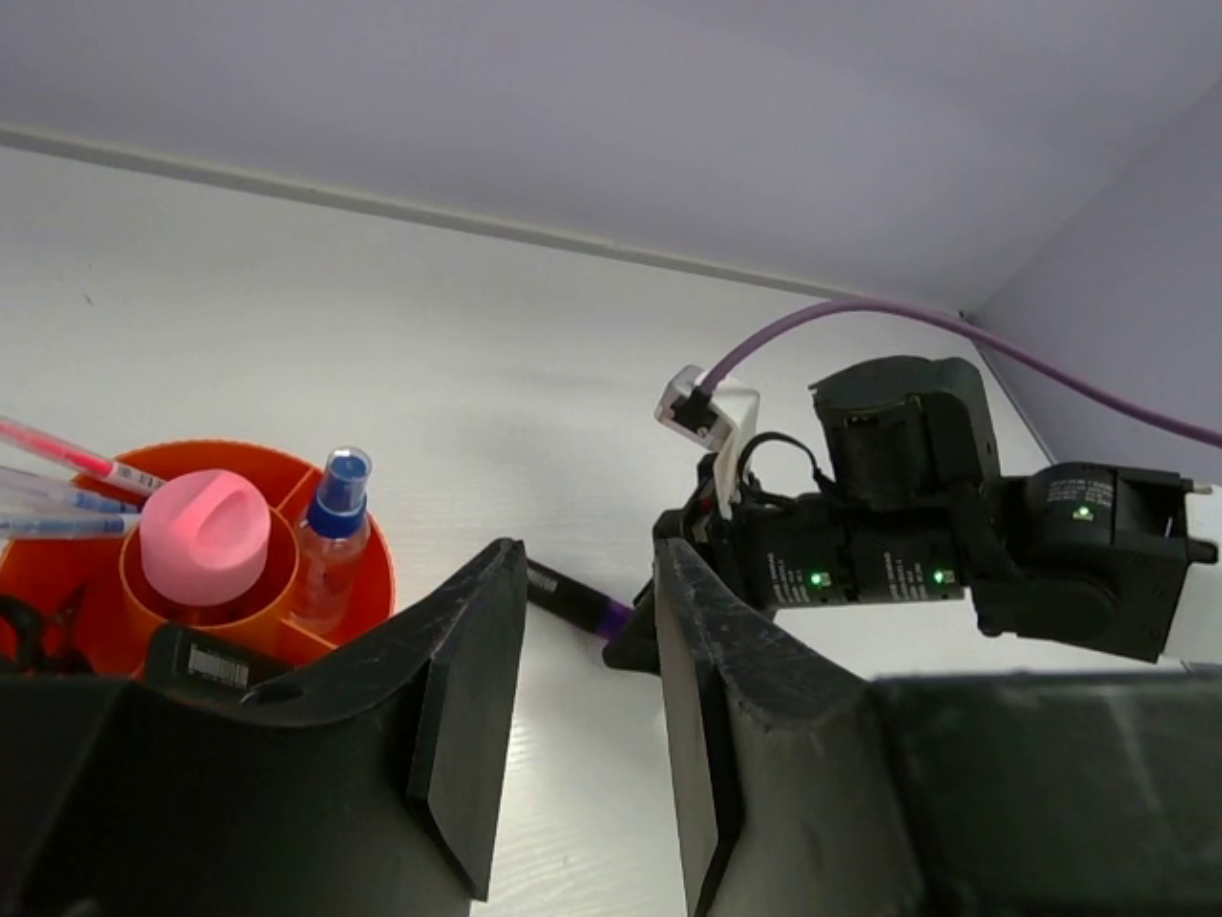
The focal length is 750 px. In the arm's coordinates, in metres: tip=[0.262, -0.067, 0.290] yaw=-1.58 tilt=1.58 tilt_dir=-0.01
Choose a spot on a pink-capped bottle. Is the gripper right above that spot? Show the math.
Pink-capped bottle: pixel (197, 537)
Spot straight below the gripper: (368, 857)
Error right in the image ≈ -0.093 m
Error up in the image ≈ 0.061 m
Image right, in the arm's axes = (cos(yaw), sin(yaw)) = (cos(-1.58), sin(-1.58)) = (-0.009, -1.000)
Image up, in the arm's axes = (-sin(yaw), cos(yaw)) = (1.000, -0.009)
Move = error right × image right + error up × image up = -0.093 × (-0.009, -1.000) + 0.061 × (1.000, -0.009) = (0.062, 0.092) m
New position = tip + move = (0.262, -0.067) + (0.062, 0.092) = (0.324, 0.025) m
Distance to move = √(0.062² + 0.092²) = 0.111 m
Lined up (within 0.02 m)? 0.111 ≥ 0.02, so no
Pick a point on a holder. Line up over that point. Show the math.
Holder: pixel (365, 558)
Spot straight below the gripper: (368, 857)
Error right in the image ≈ -0.035 m
Error up in the image ≈ 0.114 m
Image right, in the arm's axes = (cos(yaw), sin(yaw)) = (cos(-1.58), sin(-1.58)) = (-0.009, -1.000)
Image up, in the arm's axes = (-sin(yaw), cos(yaw)) = (1.000, -0.009)
Move = error right × image right + error up × image up = -0.035 × (-0.009, -1.000) + 0.114 × (1.000, -0.009) = (0.114, 0.034) m
New position = tip + move = (0.262, -0.067) + (0.114, 0.034) = (0.376, -0.033) m
Distance to move = √(0.114² + 0.034²) = 0.119 m
Lined up to begin with (within 0.02 m)? 0.119 ≥ 0.02, so no
